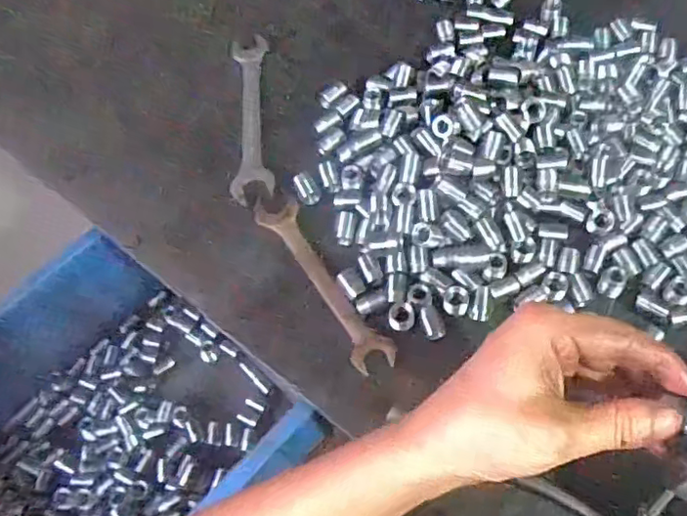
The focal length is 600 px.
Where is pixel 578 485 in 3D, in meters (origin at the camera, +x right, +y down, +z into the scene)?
(0.166, 0.160, 0.401)

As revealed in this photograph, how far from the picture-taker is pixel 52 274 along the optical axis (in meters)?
0.67

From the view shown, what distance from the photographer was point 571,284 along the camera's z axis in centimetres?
44.0

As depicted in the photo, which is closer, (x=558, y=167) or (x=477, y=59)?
(x=558, y=167)

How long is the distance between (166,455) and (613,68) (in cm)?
57.8

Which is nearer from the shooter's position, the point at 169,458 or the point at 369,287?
the point at 369,287

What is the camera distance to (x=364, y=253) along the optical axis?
0.47m

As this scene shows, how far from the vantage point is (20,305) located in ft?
2.16

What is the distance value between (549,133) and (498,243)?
0.357ft

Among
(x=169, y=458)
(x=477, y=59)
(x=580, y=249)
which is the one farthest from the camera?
(x=169, y=458)

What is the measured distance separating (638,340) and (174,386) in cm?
54.1

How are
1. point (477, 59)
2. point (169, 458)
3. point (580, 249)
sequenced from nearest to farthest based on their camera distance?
point (580, 249), point (477, 59), point (169, 458)

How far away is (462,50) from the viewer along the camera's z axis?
1.812 ft

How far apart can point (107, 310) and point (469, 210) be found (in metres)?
0.48

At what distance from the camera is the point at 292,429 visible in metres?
0.50

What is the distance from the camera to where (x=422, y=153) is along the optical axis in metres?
0.47

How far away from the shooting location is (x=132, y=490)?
62.2 cm

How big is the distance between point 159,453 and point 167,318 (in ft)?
0.52

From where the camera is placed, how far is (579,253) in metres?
0.45

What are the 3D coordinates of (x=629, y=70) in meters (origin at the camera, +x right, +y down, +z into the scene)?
(0.254, -0.165, 0.507)

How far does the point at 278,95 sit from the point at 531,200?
0.813ft

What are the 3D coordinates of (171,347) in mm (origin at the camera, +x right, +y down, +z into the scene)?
(-194, 103, 702)

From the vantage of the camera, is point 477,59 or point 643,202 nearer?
point 643,202
